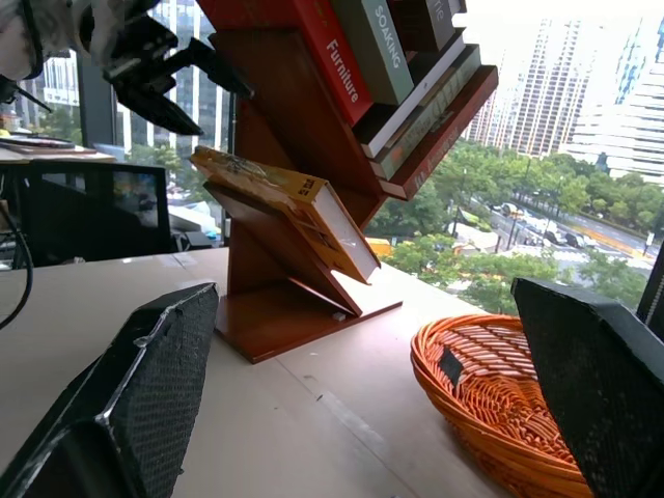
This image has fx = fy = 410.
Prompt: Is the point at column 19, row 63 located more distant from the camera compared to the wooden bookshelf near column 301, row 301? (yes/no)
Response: no

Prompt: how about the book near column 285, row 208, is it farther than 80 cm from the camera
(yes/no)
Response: no

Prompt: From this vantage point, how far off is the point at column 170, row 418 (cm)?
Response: 7.4 cm

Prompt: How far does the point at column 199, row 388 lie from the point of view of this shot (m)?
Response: 0.090 m

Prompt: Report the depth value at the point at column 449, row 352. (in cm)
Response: 43.4 cm

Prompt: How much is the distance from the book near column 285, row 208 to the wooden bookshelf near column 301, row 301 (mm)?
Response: 220 mm

